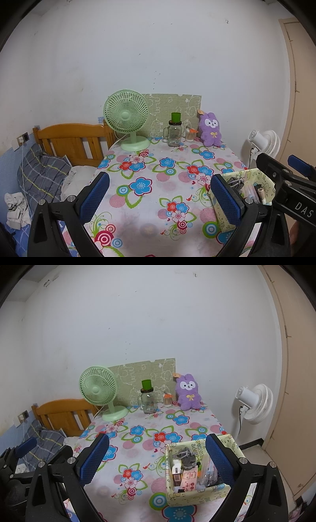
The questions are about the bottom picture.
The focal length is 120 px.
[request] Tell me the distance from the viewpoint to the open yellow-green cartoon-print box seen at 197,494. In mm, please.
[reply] 169 mm
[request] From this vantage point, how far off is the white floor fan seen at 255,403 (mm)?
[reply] 601 mm
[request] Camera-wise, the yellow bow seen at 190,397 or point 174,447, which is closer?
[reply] point 174,447
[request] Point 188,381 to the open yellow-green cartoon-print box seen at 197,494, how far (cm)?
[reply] 61.3 cm
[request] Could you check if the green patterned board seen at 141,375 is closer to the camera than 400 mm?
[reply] nope
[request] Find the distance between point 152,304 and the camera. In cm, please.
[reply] 57.2 cm
